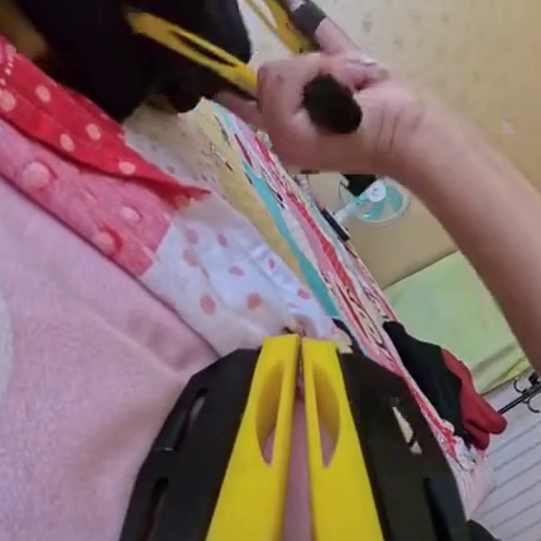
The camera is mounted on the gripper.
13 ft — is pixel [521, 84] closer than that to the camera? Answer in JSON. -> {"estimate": true}
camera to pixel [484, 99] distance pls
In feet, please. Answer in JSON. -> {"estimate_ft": 6.6}
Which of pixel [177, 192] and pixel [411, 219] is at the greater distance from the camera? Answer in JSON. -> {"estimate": "pixel [411, 219]"}
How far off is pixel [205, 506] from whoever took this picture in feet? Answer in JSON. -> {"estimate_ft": 0.2}
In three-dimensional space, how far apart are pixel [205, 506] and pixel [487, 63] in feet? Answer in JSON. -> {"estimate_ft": 8.6}
